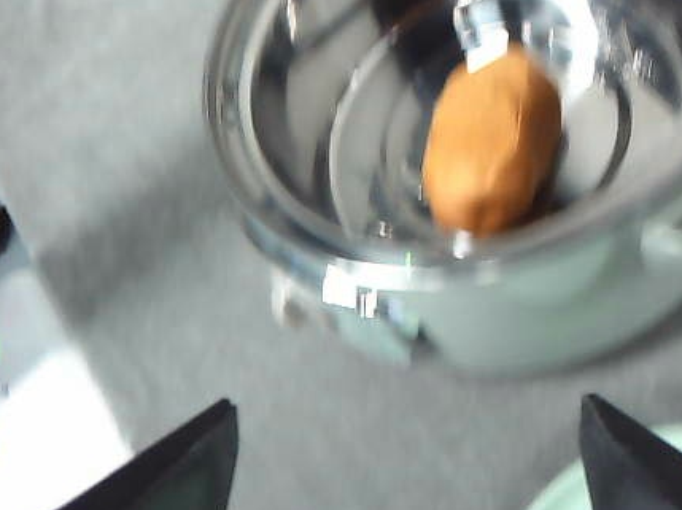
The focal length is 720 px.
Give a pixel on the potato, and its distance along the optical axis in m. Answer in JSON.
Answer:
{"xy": [492, 145], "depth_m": 0.307}

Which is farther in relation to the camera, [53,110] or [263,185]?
[53,110]

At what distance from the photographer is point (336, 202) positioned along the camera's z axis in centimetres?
39.7

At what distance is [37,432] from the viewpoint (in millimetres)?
475

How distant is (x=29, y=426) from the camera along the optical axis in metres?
0.48

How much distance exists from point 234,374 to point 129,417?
2.85 inches

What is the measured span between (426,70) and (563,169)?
0.346ft

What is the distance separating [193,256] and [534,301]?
0.28 meters

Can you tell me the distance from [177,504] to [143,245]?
16.71 inches

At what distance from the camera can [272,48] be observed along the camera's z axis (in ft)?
1.22

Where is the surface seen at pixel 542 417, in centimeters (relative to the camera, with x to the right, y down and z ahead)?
(10.1, 8.1, 35.3)

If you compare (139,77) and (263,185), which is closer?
(263,185)

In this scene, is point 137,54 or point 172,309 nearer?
point 172,309

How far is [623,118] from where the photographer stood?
35.7 cm

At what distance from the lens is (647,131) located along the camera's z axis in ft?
1.14

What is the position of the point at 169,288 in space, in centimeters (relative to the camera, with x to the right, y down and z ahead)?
(-11.1, 2.2, 48.2)

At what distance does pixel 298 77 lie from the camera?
387mm

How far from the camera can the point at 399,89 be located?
0.42 m
